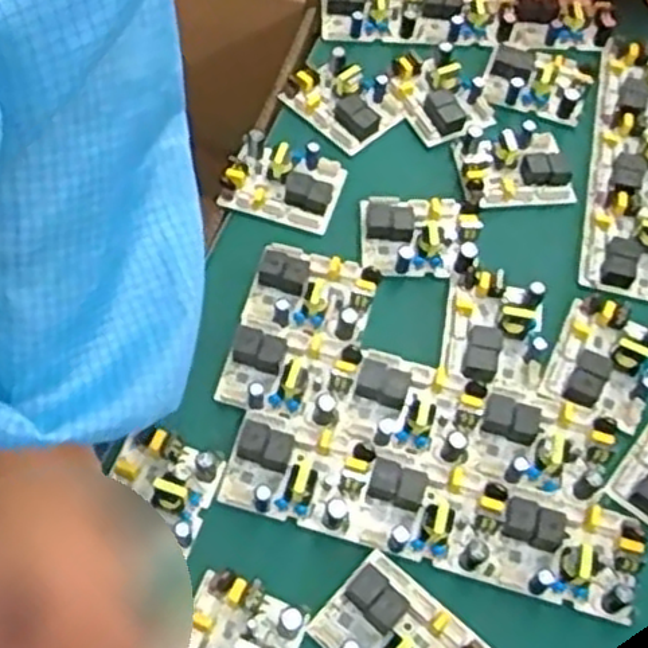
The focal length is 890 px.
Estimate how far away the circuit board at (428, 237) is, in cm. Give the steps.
Edge pixels: (360, 224), (483, 226)
Real size ≈ 8.5 cm
Apparent size = √((483 − 360)² + (226 − 224)²) = 123 px
Depth = focal length × real size / apparent size = 890 × 8.5 / 123 = 61.5 cm
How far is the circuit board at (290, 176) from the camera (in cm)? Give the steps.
Edge pixels: (228, 164), (339, 196)
Real size ≈ 8.3 cm
Apparent size = √((339 − 228)² + (196 − 164)²) = 116 px
Depth = focal length × real size / apparent size = 890 × 8.3 / 116 = 63.7 cm
